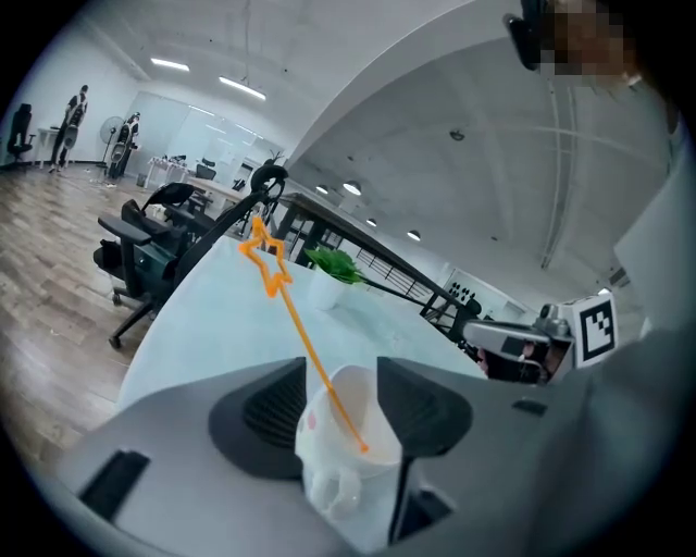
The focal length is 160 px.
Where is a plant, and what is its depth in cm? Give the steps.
Location: (337, 263)
Edges: (318, 249), (360, 281)
Size in the image = sqrt((360 - 318)^2 + (281 - 249)^2) = 53 px
Physical size ≈ 13.3 cm
Depth = focal length * physical size / size in the image = 160 * 13.3 / 53 = 40.2 cm
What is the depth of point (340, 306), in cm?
51.4
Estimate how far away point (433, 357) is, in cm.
51.9
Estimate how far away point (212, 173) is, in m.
2.63
